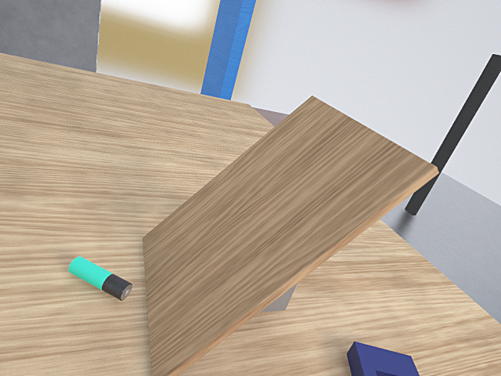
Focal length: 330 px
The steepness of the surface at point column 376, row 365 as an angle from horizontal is 0°.
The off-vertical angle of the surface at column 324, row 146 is 37°.
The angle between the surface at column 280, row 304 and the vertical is 0°.
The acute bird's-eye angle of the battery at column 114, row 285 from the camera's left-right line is 20°.
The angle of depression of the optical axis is 25°.
